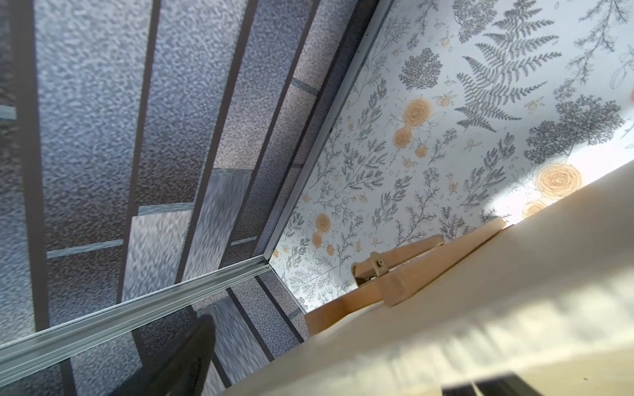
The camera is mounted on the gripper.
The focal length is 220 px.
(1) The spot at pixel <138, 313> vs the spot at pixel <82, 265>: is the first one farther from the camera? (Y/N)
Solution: Y
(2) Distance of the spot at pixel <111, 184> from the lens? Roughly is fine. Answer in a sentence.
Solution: Seen from the camera, the spot at pixel <111, 184> lies at a depth of 0.28m.
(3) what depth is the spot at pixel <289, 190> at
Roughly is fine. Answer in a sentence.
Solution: The distance between the lens and the spot at pixel <289, 190> is 0.55m.
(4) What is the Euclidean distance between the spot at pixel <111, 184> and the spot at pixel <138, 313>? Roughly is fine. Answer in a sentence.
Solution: The Euclidean distance from the spot at pixel <111, 184> to the spot at pixel <138, 313> measures 0.25m.
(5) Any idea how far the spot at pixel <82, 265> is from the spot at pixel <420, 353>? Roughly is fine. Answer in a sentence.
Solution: Between the spot at pixel <82, 265> and the spot at pixel <420, 353>, the distance is 0.44m.
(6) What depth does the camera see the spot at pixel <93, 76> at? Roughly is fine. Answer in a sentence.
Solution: The spot at pixel <93, 76> is at a depth of 0.22m.
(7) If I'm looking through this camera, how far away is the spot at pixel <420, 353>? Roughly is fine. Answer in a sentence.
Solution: Along the camera's viewing axis, the spot at pixel <420, 353> is 0.06m out.
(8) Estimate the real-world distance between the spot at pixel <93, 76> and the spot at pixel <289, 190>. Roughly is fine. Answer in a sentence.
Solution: Taking depth into account, the spot at pixel <93, 76> and the spot at pixel <289, 190> are 0.38m apart.
